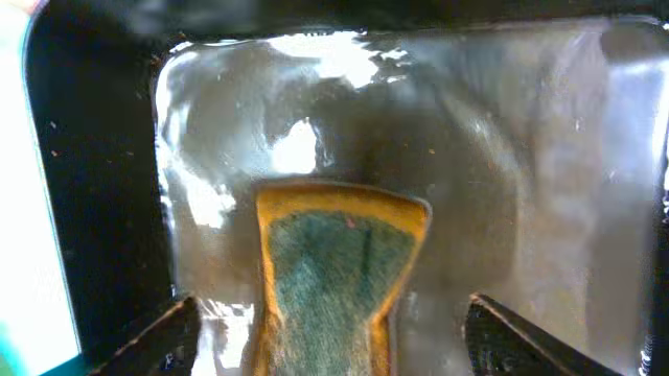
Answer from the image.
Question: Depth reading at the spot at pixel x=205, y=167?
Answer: Approx. 11.8cm.

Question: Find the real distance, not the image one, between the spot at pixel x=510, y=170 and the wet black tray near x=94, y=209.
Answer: Approx. 13.0cm.

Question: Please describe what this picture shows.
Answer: A dark, glossy container holds a green item with an orange-brown border, and two dark gripper tips are visible at the bottom of the view.

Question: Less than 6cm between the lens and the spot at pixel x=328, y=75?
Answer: No.

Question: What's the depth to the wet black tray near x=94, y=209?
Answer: Approx. 9.4cm.

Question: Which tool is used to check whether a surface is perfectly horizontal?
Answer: A spirit level

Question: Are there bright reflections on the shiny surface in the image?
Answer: Yes, bright reflections are visible on the shiny surface.

